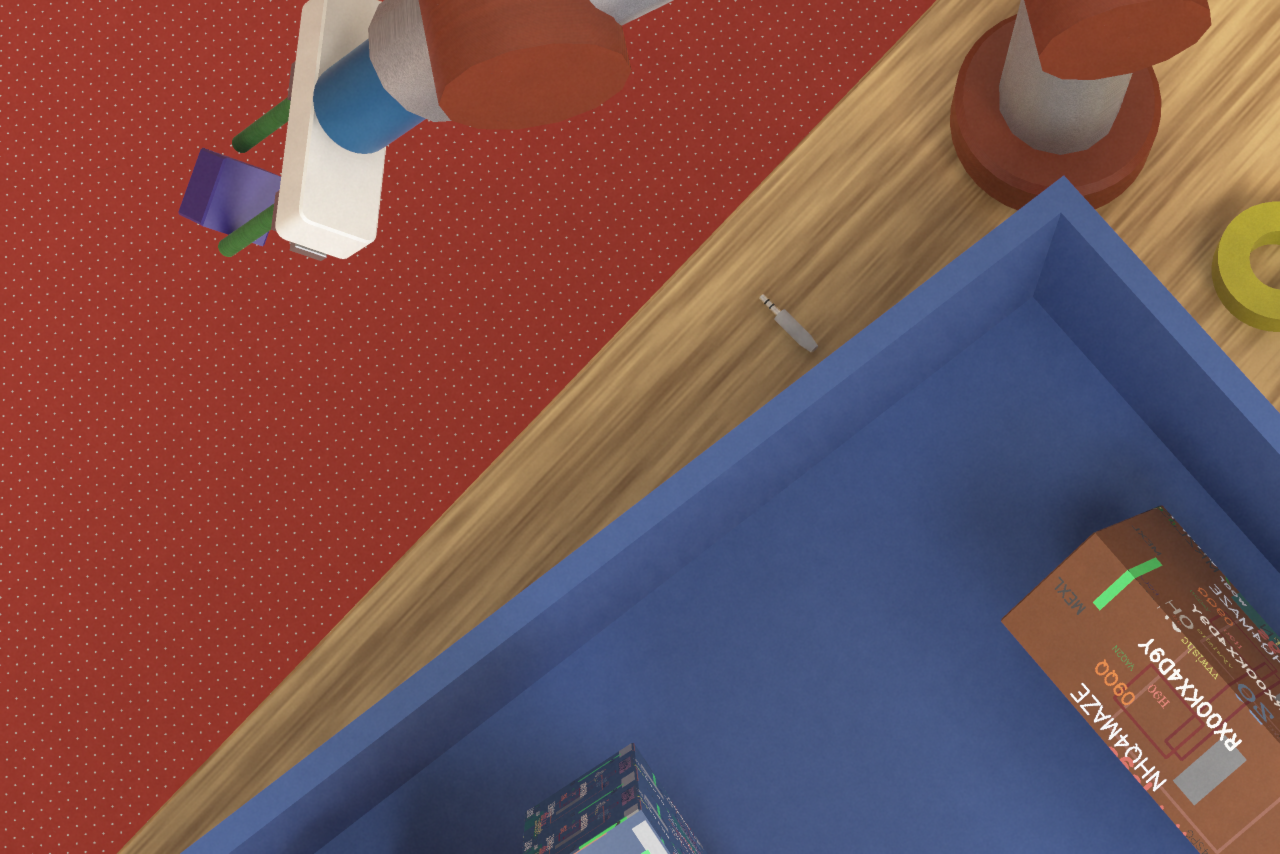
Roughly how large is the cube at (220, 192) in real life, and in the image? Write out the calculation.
Real span: about 4.1 cm
Edges: (189, 181), (265, 208)
Span in pixels = sqrt((265 - 189)^2 + (208 - 181)^2) = 81 px
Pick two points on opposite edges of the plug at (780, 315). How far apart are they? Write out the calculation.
Real span: about 4.0 cm
Edges: (760, 295), (814, 349)
Span in pixels = sqrt((814 - 760)^2 + (349 - 295)^2) = 76 px
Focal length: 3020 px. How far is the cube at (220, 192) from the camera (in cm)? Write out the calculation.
Distance from the camera = focal length * real span / span in pixels = 3020 * 4.1 / 81 = 152.9 cm
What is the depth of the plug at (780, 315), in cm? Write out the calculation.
Distance from the camera = focal length * real span / span in pixels = 3020 * 4.0 / 76 = 158.9 cm
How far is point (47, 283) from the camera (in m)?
2.547
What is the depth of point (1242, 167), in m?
1.575
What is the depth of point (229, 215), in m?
1.444
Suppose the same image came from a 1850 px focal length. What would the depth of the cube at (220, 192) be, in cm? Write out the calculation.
Distance from the camera = focal length * real span / span in pixels = 1850 * 4.1 / 81 = 93.6 cm
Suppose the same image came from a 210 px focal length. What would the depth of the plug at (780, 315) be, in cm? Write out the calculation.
Distance from the camera = focal length * real span / span in pixels = 210 * 4.0 / 76 = 11.1 cm
